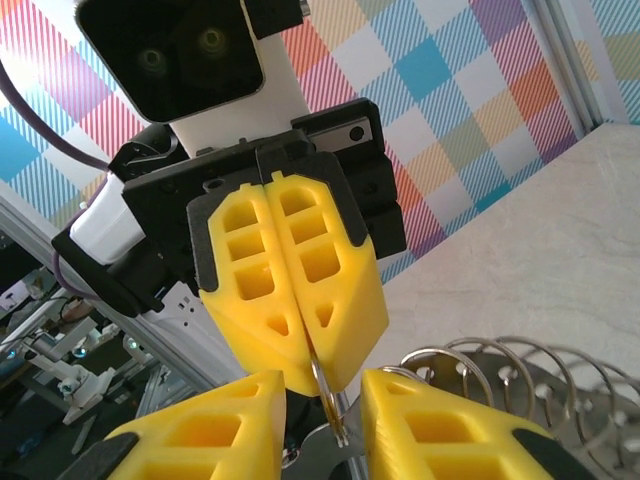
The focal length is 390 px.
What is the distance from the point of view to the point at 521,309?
22.22 inches

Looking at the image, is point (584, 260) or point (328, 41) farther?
point (328, 41)

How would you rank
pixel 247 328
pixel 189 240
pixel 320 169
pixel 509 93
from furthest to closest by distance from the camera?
pixel 509 93 > pixel 189 240 > pixel 320 169 > pixel 247 328

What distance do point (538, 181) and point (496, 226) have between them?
0.13 m

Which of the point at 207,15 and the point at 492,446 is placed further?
the point at 207,15

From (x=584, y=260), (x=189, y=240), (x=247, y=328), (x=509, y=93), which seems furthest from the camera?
(x=509, y=93)

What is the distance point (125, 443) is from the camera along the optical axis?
61 millimetres

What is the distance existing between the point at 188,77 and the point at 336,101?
0.67 m

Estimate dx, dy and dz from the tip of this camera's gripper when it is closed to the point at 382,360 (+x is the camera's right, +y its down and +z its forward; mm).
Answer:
(111, 165, 566)

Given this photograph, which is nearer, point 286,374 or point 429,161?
point 286,374

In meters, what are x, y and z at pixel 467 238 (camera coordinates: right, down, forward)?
(0.298, -0.006, 0.767)

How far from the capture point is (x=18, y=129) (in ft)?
2.24

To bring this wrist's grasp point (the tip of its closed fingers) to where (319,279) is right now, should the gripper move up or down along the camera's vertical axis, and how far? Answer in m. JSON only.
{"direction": "up", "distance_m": 0.024}

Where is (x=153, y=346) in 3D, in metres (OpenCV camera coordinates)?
(-0.319, 0.207, 0.772)

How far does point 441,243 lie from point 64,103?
0.75m

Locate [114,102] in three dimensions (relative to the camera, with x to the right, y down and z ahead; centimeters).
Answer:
(-35.5, -24.6, 69.0)

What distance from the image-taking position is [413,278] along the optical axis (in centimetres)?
77.9

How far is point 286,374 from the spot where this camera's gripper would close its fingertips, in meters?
0.01

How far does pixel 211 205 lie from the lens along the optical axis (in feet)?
0.42

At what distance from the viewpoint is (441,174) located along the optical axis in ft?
2.72

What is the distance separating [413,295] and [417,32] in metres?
0.49

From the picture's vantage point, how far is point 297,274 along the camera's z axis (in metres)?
0.11

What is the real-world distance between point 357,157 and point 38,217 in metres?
0.79

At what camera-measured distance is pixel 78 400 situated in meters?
1.24

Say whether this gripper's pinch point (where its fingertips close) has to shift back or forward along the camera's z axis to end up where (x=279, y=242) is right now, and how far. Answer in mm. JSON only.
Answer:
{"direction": "forward", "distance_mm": 21}

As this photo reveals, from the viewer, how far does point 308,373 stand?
0.10 m

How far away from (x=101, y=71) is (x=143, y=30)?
694mm
